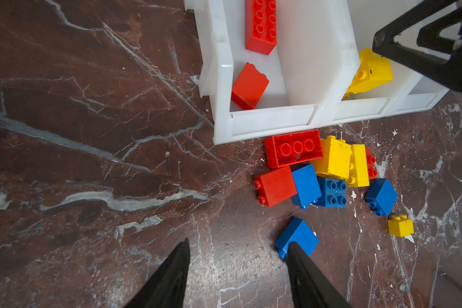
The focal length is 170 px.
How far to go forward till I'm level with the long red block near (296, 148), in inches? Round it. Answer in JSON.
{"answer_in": 5}

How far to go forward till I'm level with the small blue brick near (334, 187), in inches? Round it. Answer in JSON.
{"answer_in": 4}

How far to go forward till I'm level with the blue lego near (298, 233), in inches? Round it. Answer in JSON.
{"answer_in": 3}

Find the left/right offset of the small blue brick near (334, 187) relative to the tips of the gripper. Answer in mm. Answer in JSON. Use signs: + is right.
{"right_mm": 116}

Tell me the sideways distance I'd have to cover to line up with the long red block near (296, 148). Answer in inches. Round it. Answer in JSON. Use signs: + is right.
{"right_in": 3}

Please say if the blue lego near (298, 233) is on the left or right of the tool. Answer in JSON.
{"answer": "right"}

